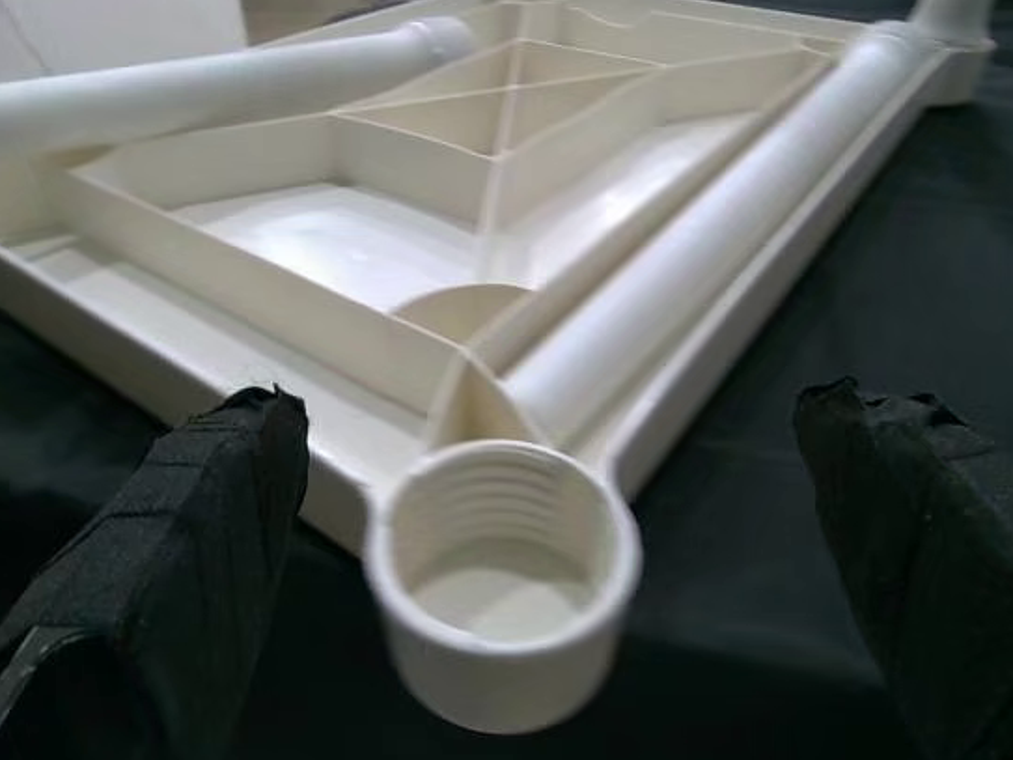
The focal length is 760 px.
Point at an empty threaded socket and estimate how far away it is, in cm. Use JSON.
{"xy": [504, 570], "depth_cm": 17.0}
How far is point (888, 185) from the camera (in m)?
0.391
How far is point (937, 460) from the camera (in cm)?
7.5
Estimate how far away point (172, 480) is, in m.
0.075
